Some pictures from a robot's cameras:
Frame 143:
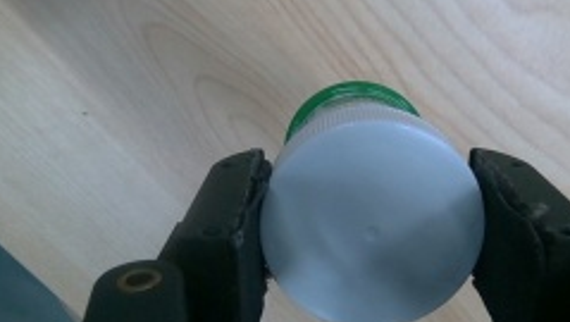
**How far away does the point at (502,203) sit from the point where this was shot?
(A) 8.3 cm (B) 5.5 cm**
A

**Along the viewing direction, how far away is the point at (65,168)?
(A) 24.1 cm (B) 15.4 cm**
A

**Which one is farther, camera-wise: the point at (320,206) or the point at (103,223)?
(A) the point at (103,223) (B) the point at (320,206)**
A

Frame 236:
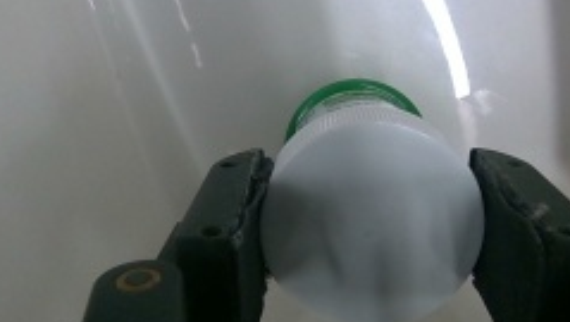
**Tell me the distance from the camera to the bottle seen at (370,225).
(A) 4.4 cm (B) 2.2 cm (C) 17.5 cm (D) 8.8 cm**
D

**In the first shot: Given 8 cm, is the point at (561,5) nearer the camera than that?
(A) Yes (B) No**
B

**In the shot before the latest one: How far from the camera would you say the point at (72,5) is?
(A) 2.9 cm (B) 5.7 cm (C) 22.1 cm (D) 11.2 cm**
C

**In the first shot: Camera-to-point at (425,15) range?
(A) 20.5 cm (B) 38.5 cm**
A

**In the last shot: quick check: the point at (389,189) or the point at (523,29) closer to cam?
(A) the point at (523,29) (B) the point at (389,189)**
B

